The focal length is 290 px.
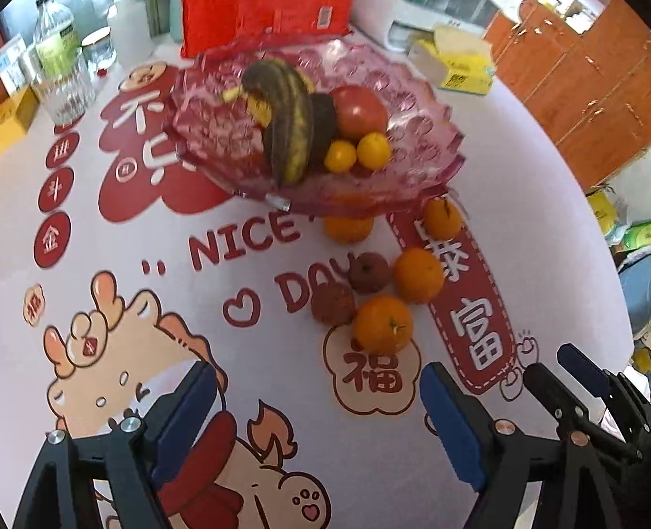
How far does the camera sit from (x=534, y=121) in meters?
0.473

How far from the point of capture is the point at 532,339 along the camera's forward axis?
0.869ft

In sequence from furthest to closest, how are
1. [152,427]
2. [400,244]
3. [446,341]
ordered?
1. [400,244]
2. [446,341]
3. [152,427]

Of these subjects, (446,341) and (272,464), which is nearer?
(272,464)

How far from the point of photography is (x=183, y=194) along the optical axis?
0.239m

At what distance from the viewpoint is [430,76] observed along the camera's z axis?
399mm

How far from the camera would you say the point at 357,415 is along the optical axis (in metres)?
0.203

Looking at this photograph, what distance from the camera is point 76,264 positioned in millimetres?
194

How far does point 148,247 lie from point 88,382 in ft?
0.419

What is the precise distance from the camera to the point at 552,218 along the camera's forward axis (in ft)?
1.155

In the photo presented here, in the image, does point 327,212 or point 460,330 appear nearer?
point 327,212

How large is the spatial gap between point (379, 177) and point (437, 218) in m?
0.064

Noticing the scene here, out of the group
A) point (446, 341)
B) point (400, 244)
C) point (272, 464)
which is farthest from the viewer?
point (400, 244)

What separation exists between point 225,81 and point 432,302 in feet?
0.995

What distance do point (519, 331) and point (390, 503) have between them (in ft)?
0.719

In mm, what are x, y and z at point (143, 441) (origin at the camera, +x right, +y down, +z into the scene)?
(-53, 50, 61)

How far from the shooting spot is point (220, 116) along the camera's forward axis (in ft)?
0.813

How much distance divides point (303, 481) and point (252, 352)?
0.356 feet

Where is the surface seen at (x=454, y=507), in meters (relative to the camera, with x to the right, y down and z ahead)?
(0.126, 0.224, 0.183)

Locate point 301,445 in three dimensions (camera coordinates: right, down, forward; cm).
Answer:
(-1.7, 13.3, 18.6)

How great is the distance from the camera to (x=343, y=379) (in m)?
0.212

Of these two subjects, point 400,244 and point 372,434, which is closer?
point 372,434

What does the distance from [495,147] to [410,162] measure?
234 millimetres
